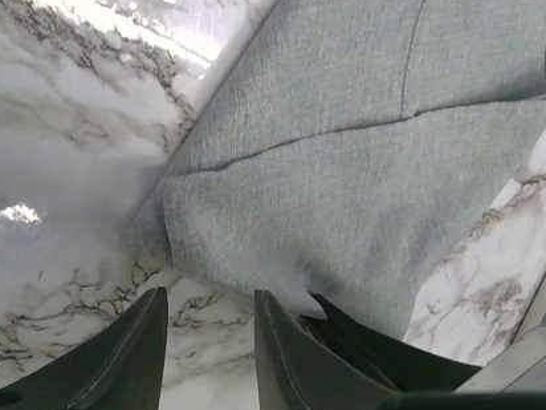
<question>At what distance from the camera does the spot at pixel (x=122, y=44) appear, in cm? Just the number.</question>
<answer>17.0</answer>
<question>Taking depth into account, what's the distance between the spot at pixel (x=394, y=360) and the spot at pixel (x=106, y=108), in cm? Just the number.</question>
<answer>15.1</answer>
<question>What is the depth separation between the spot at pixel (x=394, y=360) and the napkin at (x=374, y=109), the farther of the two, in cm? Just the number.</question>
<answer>4.7</answer>
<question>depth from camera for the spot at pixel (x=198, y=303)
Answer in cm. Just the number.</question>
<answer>23.3</answer>
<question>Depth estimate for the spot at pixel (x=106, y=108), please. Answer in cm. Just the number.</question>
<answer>17.3</answer>
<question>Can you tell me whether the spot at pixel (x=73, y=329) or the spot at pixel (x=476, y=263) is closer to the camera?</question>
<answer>spot at pixel (x=73, y=329)</answer>
